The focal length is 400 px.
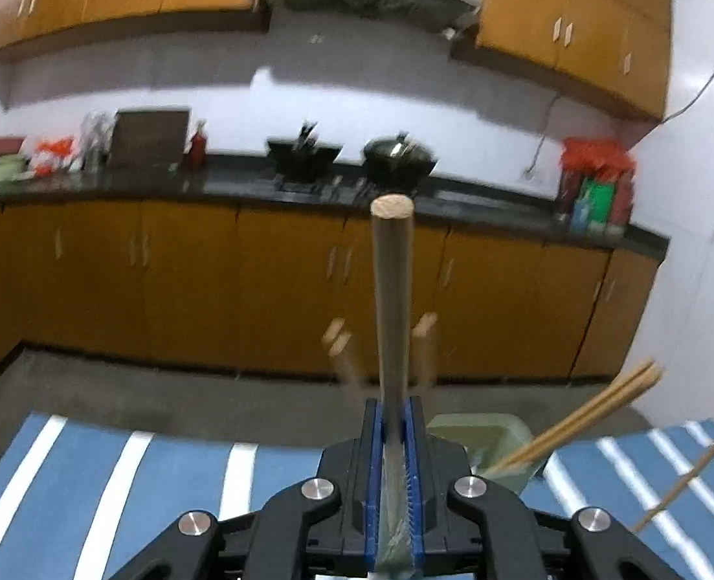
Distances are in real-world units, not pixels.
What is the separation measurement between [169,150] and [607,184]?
2.23m

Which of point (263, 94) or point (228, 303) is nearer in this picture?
point (228, 303)

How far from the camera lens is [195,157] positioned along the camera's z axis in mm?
1726

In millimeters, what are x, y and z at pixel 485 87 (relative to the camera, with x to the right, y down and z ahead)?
(637, -1051, 1792)

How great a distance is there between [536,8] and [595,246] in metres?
1.12

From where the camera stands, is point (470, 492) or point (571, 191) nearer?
point (470, 492)

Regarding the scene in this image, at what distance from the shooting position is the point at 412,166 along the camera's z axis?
5.052ft

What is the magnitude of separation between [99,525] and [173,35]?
2077 mm

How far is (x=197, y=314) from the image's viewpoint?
1475 millimetres

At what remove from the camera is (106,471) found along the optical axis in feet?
1.15

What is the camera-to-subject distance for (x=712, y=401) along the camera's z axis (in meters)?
1.17

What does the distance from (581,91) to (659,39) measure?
0.62 metres

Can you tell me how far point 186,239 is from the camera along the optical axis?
1362mm

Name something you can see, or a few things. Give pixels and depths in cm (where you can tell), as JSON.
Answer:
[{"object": "dark counter", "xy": [136, 184], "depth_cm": 136.5}, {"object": "wooden chopstick", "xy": [391, 303]}, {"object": "green perforated utensil holder", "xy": [482, 433], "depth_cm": 32.1}]

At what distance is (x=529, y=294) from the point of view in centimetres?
158.3

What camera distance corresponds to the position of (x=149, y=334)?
4.876ft

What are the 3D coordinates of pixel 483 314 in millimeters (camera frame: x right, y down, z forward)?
(524, 98, 1596)

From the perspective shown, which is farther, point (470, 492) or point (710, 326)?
point (710, 326)
